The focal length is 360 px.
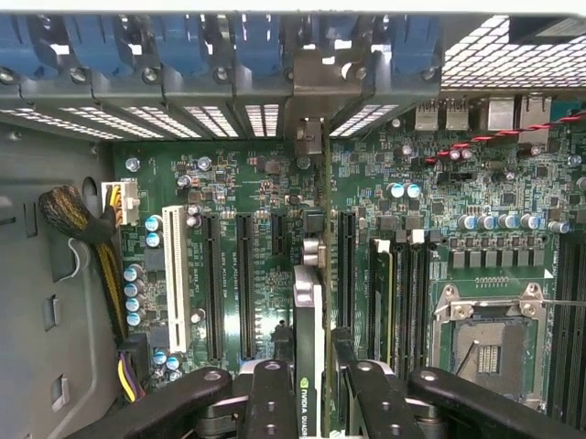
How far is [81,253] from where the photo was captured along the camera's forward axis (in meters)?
0.18

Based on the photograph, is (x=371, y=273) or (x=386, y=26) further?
(x=371, y=273)

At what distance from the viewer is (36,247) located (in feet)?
0.50

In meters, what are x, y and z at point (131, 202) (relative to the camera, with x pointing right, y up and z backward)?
(-0.088, 0.012, -0.197)

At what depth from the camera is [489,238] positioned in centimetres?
22.8

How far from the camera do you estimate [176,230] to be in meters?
0.21

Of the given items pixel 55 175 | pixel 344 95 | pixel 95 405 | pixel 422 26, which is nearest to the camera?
pixel 422 26

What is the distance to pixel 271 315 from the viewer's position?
0.23 meters

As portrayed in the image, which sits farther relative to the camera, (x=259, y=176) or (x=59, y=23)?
(x=259, y=176)

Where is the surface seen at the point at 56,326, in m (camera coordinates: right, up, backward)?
(-0.109, -0.048, -0.165)

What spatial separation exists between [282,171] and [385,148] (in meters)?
0.07

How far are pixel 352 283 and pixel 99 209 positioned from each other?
15.6 cm

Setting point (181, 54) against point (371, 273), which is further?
point (371, 273)

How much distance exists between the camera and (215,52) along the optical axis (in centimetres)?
10.1

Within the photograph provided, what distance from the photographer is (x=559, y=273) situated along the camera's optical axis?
23.3cm

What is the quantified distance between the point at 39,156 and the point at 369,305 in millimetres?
193

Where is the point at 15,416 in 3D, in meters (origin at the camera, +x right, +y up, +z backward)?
(-0.107, -0.075, -0.138)

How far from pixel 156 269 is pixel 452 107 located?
0.644ft

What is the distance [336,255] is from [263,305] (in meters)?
0.06

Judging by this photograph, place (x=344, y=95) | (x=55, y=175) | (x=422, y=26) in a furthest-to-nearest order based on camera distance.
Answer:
(x=55, y=175) → (x=344, y=95) → (x=422, y=26)

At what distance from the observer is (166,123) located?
15.2 cm

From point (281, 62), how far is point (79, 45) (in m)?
0.05

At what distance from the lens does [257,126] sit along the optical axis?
16.8 cm
